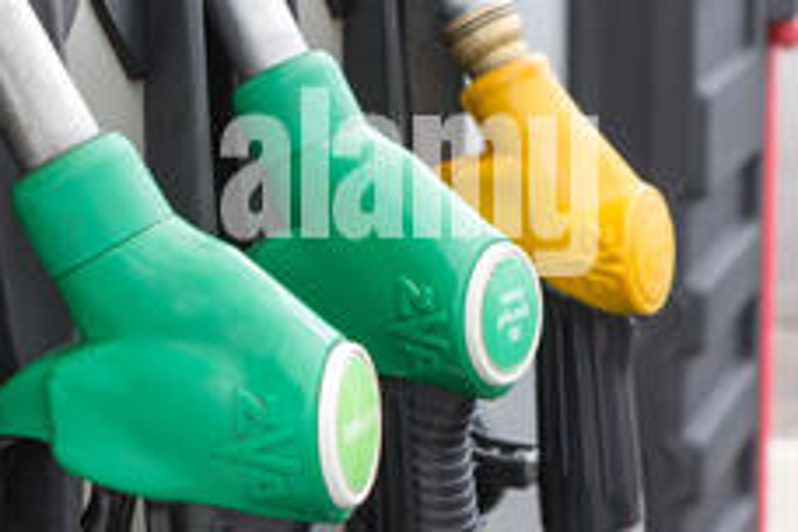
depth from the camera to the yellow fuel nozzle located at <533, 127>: 1.7 m
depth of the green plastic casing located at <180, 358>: 1.4 m
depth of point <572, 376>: 1.8 m
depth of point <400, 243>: 1.5 m
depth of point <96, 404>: 1.4 m
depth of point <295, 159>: 1.6 m
